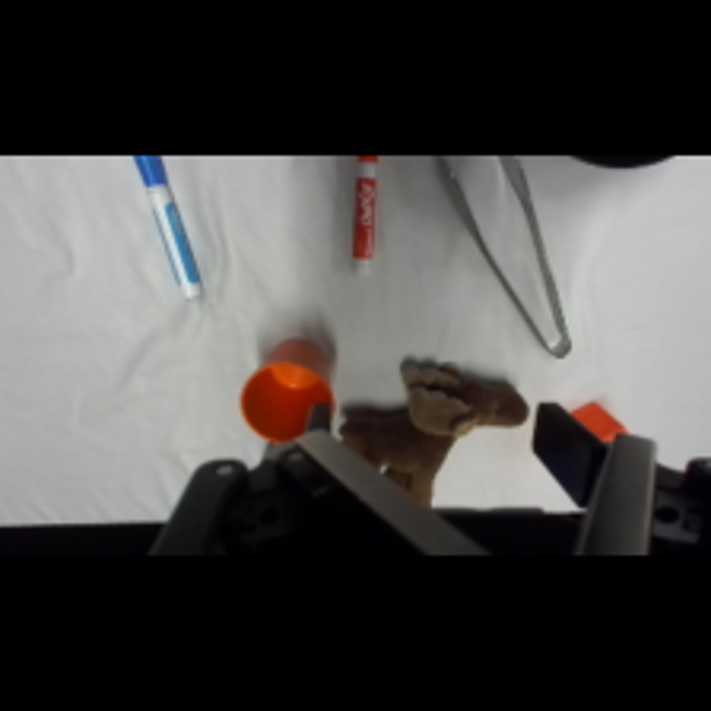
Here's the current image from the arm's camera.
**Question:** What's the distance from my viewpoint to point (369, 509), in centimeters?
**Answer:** It's about 8.1 centimeters away.

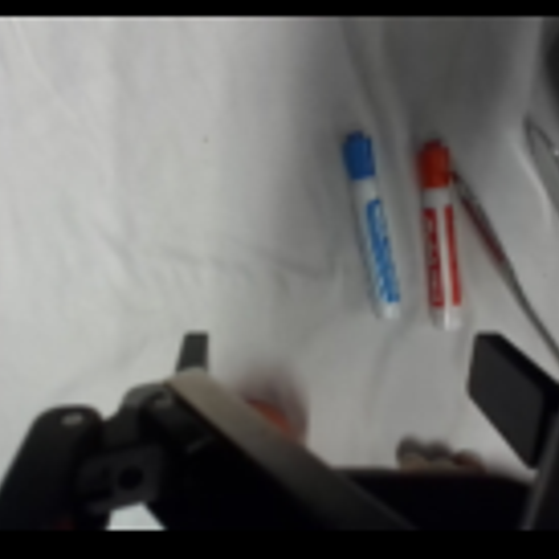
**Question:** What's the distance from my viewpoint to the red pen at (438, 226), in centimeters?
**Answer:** It's about 31.7 centimeters away.

